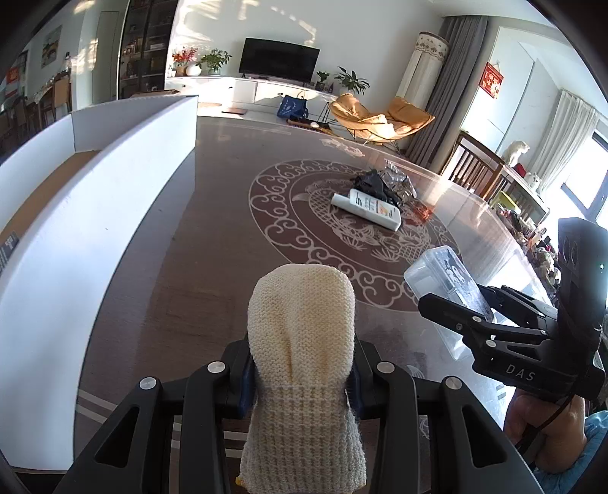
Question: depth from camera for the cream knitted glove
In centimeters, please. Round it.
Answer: About 8 cm

